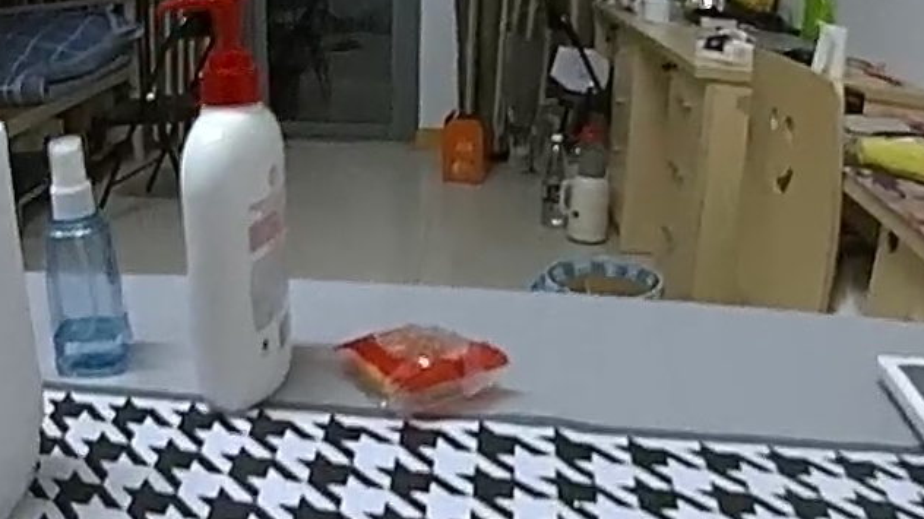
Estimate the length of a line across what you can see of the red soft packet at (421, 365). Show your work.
Physical size ≈ 7.8 cm
Opposite edges: (343, 358), (500, 374)
Apparent size = √((500 - 343)² + (374 - 358)²) = 158 px
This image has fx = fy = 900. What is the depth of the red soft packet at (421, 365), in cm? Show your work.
Distance = focal length · physical size / apparent size = 900 · 7.8 / 158 = 44.4 cm
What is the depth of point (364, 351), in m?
0.44
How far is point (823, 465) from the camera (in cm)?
38.0
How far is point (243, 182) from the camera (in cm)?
37.6
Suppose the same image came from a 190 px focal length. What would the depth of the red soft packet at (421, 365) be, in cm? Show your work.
Distance = focal length · physical size / apparent size = 190 · 7.8 / 158 = 9.4 cm
